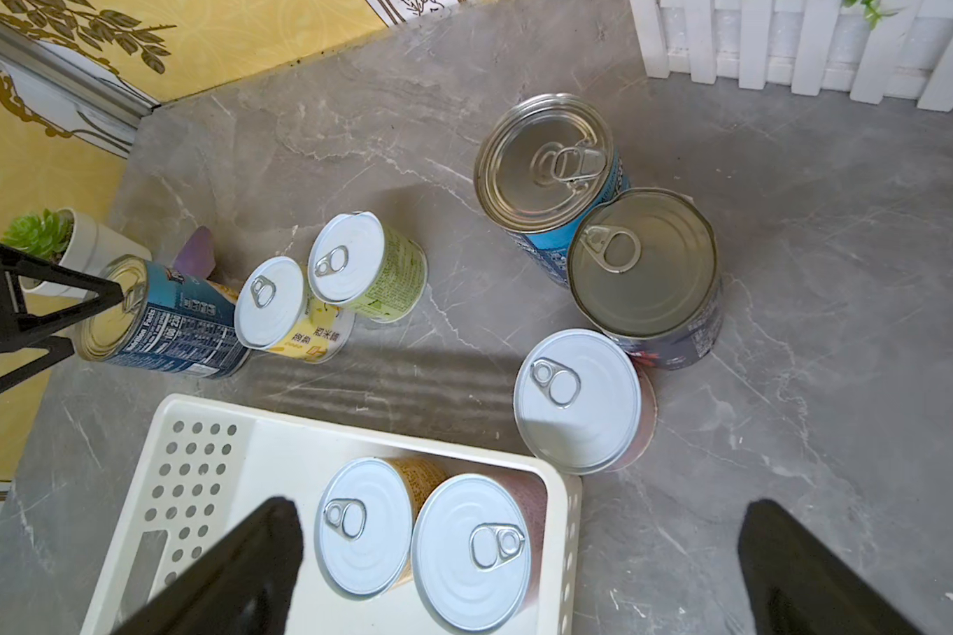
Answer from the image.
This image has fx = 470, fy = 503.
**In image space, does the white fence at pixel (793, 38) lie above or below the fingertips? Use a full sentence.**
In the photo, the white fence at pixel (793, 38) is above the fingertips.

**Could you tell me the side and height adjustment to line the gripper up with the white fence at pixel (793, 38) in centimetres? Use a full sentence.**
In the wrist camera view, aligning the jaws with the white fence takes a move of 18.2 centimetres to the right and 6.9 centimetres up.

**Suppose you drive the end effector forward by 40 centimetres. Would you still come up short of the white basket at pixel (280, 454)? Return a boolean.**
false

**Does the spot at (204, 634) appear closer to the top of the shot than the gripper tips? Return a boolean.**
False.

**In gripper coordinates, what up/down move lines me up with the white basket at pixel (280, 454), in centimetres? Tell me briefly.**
It's 24.3 centimetres down.

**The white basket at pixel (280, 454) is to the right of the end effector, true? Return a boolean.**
false

